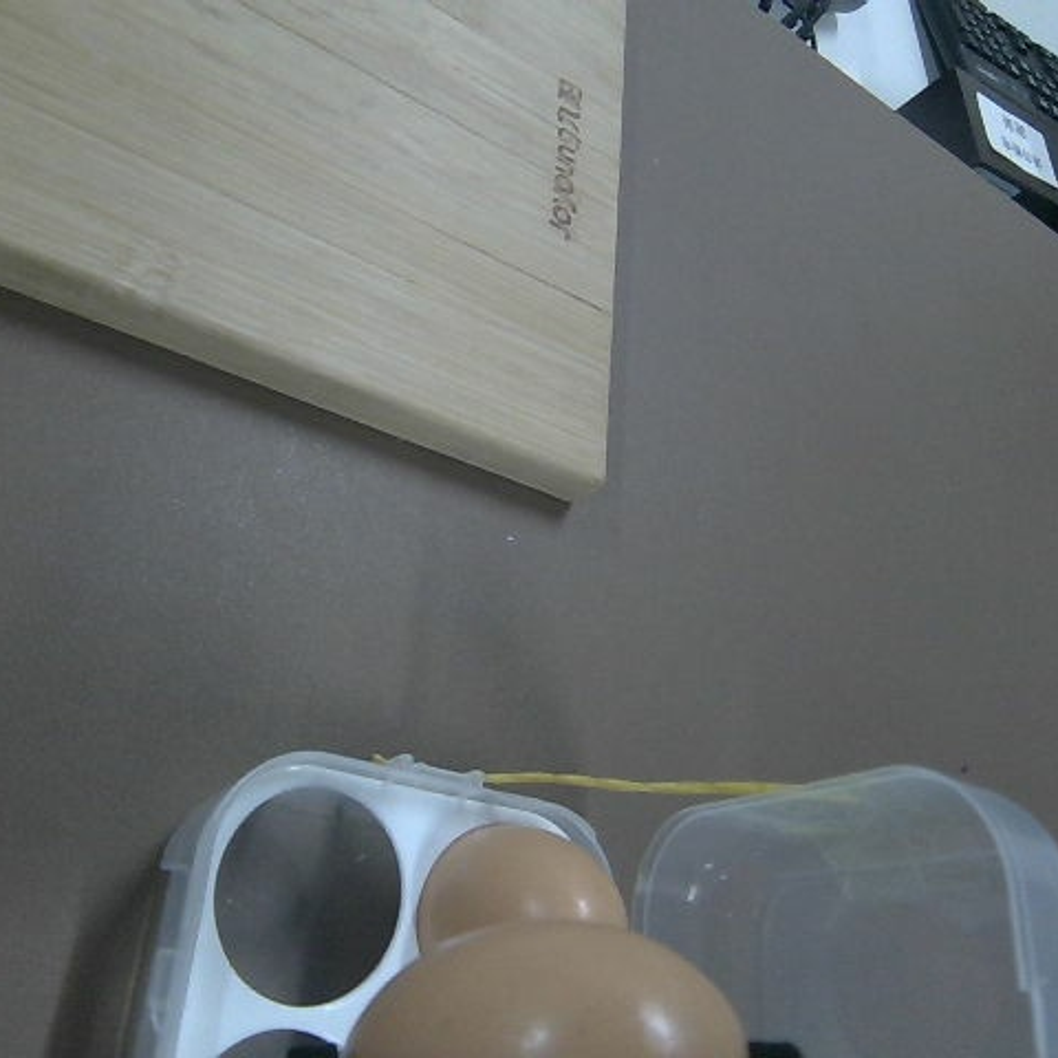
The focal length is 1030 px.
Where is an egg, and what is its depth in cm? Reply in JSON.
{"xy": [523, 990], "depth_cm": 14.0}
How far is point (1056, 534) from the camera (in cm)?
48.1
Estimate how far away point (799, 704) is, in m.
0.350
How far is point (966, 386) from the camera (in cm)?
48.0
